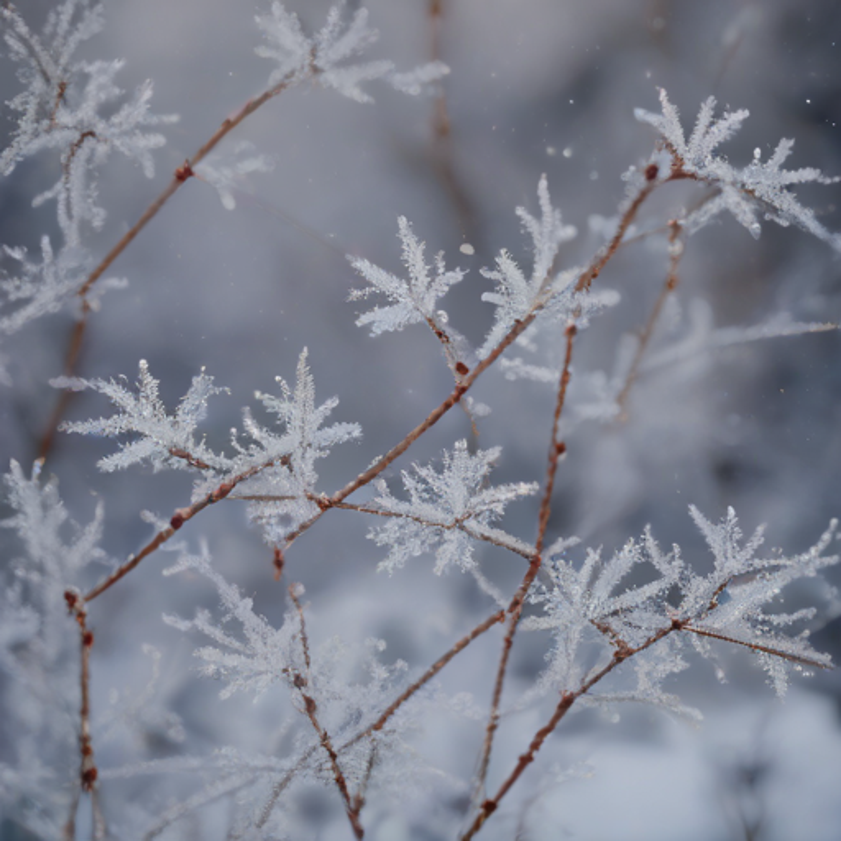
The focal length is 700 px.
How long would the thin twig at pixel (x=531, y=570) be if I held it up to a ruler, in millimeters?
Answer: approximately 59 mm
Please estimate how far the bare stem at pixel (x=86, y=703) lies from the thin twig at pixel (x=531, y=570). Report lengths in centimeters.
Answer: approximately 6.2 cm
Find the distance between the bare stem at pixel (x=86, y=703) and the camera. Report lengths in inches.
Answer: approximately 3.7 in
